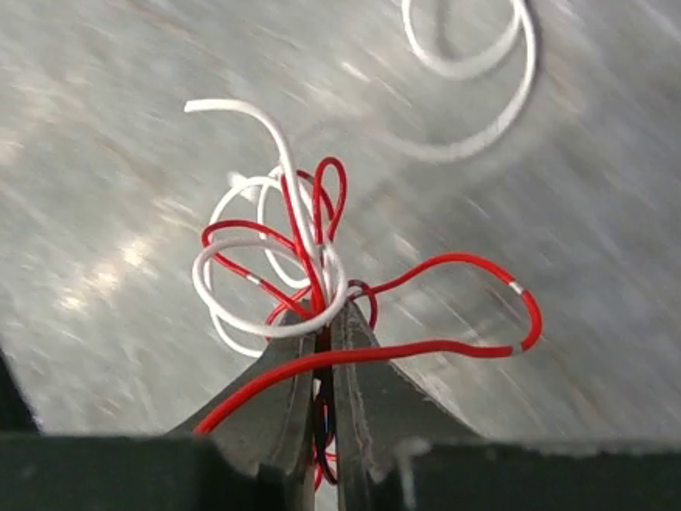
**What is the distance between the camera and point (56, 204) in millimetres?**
249

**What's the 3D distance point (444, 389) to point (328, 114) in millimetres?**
81

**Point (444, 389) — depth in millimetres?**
183

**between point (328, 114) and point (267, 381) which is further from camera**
point (328, 114)

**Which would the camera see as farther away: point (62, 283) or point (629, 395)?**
point (62, 283)

